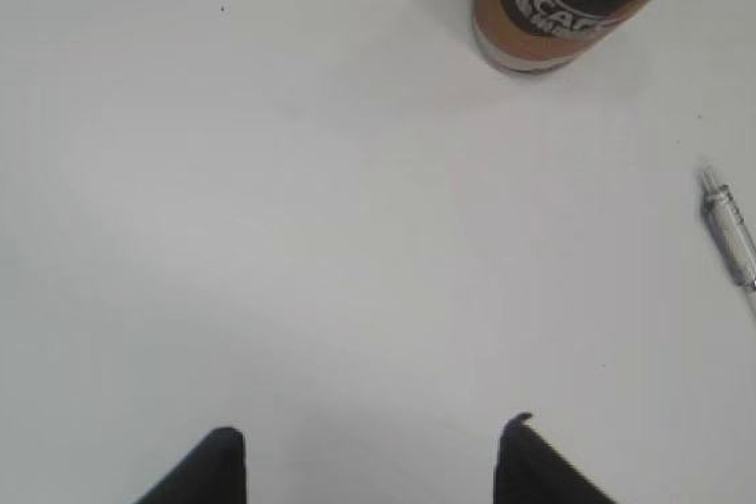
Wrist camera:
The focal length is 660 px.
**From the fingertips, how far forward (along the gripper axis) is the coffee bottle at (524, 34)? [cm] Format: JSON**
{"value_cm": 19.2}

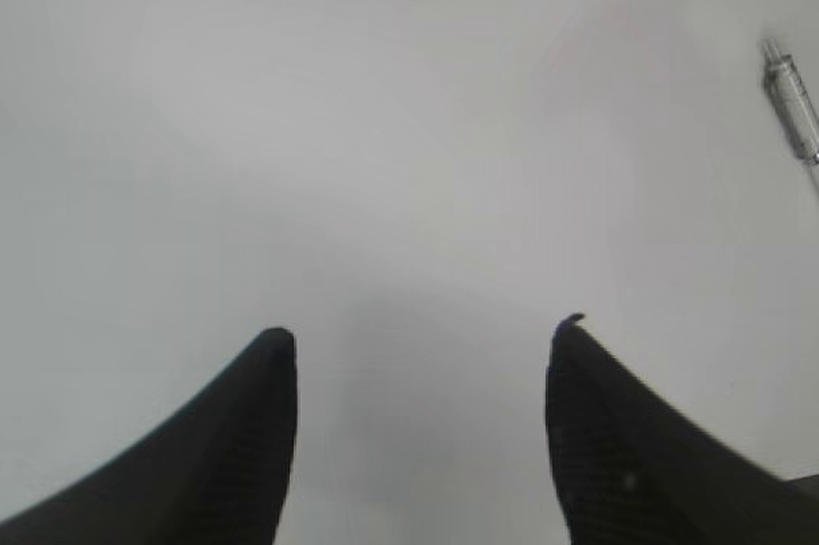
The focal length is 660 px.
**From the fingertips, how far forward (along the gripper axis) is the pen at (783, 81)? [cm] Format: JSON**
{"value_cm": 21.3}

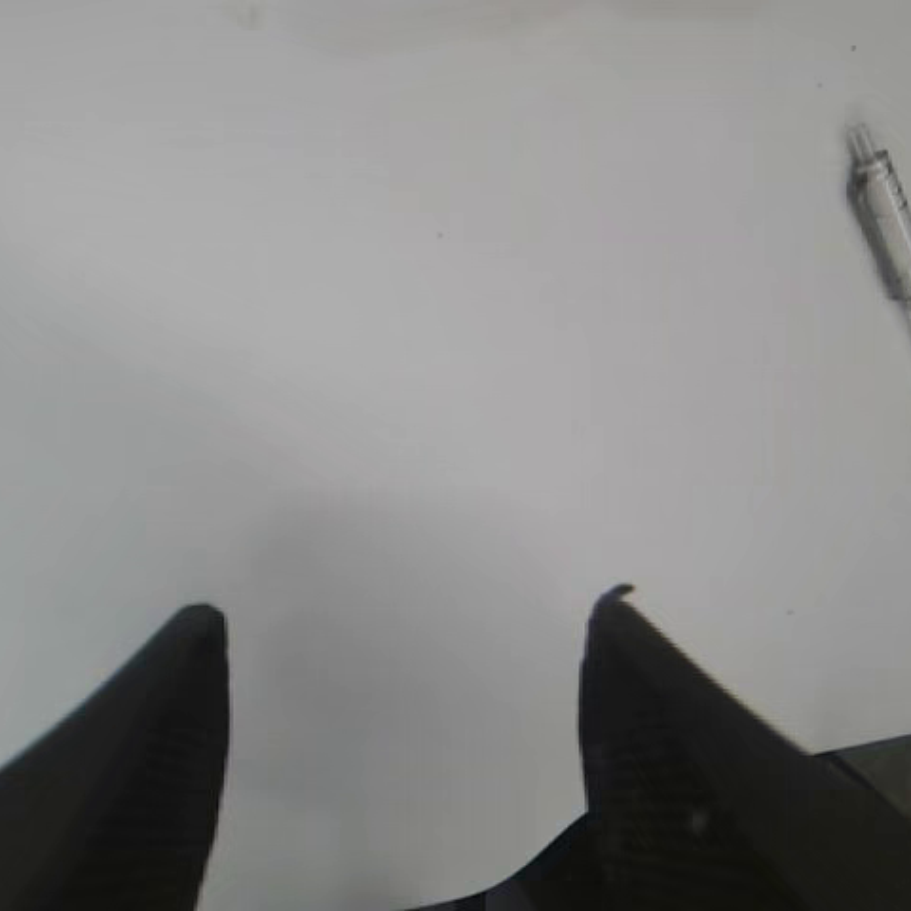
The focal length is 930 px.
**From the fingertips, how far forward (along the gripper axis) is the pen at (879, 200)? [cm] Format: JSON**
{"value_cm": 21.7}

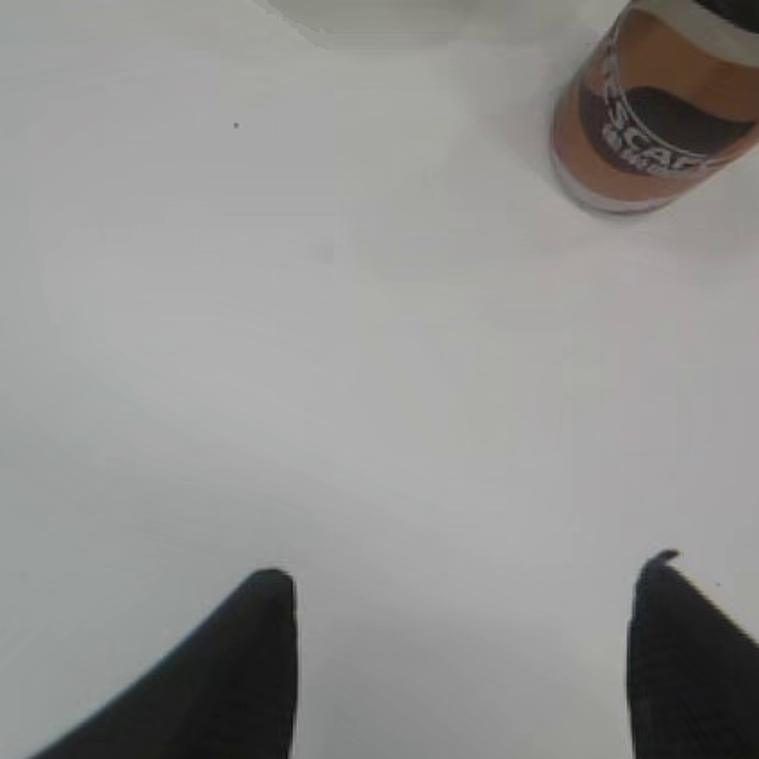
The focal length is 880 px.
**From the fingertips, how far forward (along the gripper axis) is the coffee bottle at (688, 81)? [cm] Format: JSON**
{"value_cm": 15.6}

